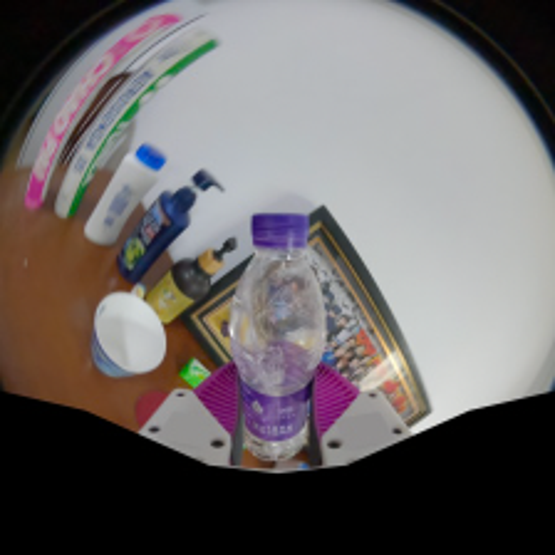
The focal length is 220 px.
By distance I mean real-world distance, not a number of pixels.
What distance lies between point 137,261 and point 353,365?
446mm

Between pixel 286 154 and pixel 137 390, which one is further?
pixel 286 154

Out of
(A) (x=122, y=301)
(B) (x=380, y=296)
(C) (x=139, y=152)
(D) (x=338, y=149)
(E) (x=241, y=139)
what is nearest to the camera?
(A) (x=122, y=301)

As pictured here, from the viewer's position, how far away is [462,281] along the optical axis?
0.378 m

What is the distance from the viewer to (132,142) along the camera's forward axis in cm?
45.2

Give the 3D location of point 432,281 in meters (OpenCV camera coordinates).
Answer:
(0.342, 0.011, 0.393)

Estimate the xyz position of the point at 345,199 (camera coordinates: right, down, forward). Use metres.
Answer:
(0.132, -0.152, 0.396)

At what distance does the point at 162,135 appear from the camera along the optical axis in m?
0.431

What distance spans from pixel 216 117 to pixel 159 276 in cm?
39.7

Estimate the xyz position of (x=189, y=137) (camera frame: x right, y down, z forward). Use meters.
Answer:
(-0.221, -0.344, 0.420)

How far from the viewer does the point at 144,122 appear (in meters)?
0.432

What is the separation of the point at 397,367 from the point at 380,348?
0.071m

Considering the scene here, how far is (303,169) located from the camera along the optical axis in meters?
0.398

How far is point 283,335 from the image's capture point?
9.6cm

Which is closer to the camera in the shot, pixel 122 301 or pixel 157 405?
pixel 122 301

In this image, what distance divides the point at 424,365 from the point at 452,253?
0.289 metres

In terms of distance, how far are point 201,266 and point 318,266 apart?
0.657 feet

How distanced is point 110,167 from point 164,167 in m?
0.280

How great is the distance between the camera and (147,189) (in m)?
0.281

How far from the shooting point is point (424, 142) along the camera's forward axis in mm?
333

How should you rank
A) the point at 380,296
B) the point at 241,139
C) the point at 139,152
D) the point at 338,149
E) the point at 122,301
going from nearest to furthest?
the point at 122,301 < the point at 139,152 < the point at 380,296 < the point at 338,149 < the point at 241,139

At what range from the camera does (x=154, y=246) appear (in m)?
0.295
